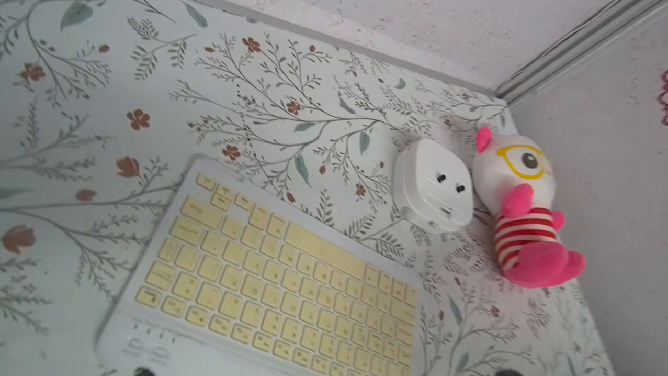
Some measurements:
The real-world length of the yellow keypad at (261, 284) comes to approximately 22.3 cm.
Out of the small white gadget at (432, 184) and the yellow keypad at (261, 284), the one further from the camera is the small white gadget.
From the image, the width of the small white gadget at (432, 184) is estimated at 9.0 cm.
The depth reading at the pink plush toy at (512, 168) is 43.0 cm.
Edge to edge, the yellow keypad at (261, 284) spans 9.5 cm.
